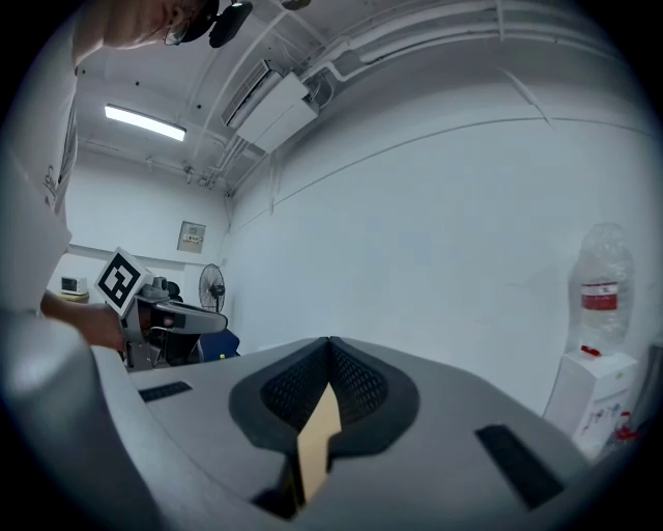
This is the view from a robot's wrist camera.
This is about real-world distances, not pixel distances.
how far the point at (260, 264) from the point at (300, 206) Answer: ~34.2 inches
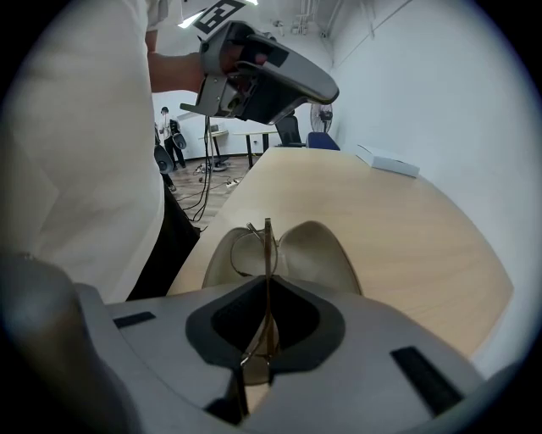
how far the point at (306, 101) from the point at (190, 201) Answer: ~85.6 inches
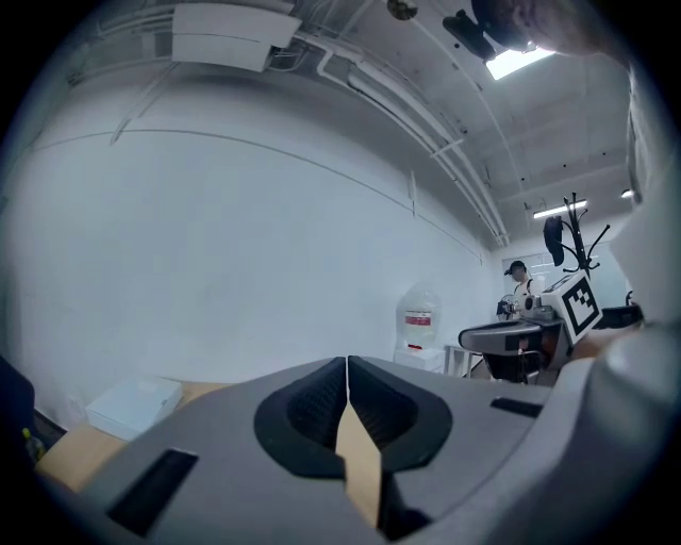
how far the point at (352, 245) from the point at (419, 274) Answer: ~31.0 inches
